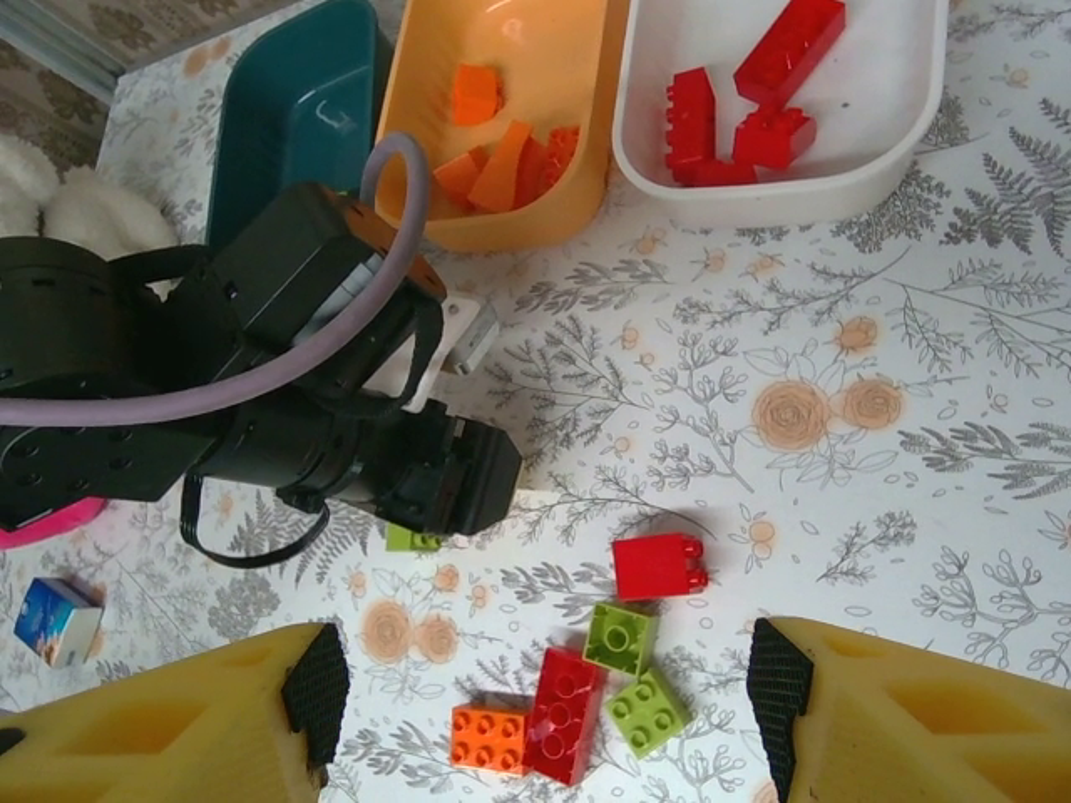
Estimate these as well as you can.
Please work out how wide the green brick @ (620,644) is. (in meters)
It measures about 0.035 meters.
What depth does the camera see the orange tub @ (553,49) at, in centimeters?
Maybe 48.8 centimeters.
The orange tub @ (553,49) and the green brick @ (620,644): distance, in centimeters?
Roughly 42.0 centimeters.
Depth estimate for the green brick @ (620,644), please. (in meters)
Close to 0.351 meters.
